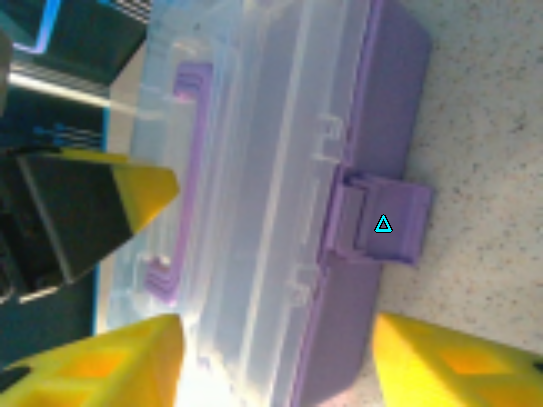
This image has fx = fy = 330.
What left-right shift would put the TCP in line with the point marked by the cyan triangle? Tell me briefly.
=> Probably 0.058 meters right.
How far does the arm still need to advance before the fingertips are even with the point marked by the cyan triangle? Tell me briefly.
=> Roughly 0.090 meters.
